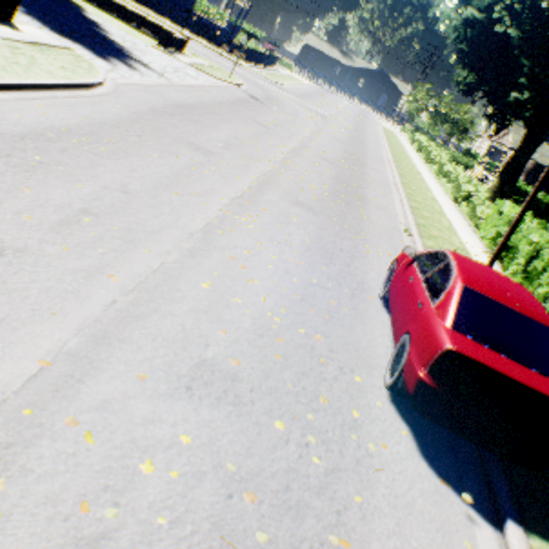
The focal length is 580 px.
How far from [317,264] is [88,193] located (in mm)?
3966

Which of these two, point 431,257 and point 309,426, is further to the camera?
point 431,257

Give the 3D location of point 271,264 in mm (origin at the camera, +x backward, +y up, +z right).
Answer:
(-9098, 218, -12)

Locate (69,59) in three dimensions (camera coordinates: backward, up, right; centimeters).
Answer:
(-1441, 548, -511)

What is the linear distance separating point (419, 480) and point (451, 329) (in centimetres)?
160

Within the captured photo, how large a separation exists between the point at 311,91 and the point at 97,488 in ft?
175

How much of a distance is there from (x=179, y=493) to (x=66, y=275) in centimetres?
267

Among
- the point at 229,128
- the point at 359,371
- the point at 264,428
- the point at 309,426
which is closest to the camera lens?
the point at 264,428

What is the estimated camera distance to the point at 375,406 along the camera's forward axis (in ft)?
22.5

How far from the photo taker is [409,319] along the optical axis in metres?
7.51

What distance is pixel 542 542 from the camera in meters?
5.89

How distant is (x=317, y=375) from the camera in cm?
682

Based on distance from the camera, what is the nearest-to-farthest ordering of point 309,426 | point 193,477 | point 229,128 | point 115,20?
point 193,477, point 309,426, point 229,128, point 115,20

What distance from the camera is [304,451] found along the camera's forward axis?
18.2ft

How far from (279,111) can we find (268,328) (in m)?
21.1

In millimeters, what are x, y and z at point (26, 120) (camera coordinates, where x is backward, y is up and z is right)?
(-9440, 2530, -3957)

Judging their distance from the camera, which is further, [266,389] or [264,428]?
[266,389]

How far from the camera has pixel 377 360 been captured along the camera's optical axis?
7.94m

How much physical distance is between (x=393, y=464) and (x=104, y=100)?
10.3 meters

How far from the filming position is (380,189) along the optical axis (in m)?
20.9

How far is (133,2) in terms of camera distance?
41824 millimetres

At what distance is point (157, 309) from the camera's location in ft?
21.0
